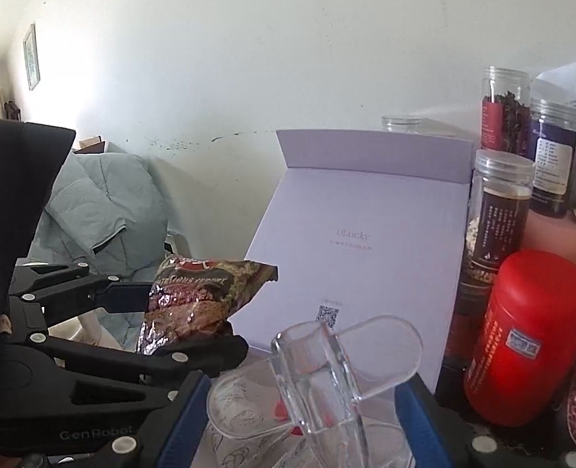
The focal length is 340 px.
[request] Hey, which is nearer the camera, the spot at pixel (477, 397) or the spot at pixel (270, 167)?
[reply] spot at pixel (477, 397)
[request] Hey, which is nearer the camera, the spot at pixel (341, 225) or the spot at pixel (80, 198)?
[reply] spot at pixel (341, 225)
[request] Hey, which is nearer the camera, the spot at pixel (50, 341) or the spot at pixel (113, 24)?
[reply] spot at pixel (50, 341)
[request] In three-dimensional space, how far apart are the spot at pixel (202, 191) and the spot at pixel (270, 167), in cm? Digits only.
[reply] 24.1
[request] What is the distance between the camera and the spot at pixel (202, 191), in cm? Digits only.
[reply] 81.0
